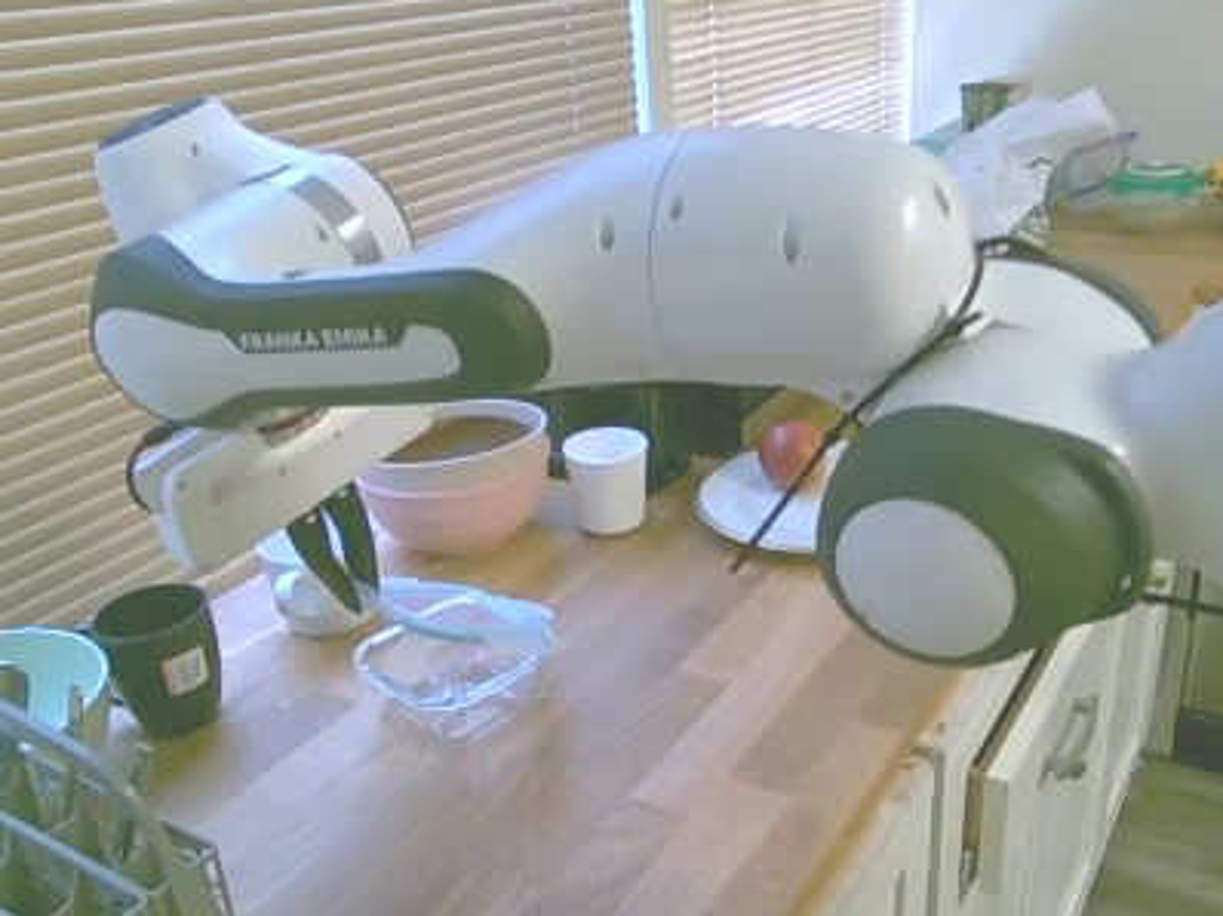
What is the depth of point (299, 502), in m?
0.79
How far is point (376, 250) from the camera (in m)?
0.64
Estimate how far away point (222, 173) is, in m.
0.65
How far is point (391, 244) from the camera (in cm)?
65.2
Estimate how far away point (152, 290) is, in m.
0.56
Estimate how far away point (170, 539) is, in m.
0.74
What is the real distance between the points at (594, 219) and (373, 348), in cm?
11.4
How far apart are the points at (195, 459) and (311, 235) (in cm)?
18.5
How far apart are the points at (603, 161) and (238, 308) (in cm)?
17.9
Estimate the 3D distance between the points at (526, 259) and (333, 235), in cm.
16.9
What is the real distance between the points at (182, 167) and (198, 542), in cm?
22.4
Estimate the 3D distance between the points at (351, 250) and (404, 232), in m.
0.04
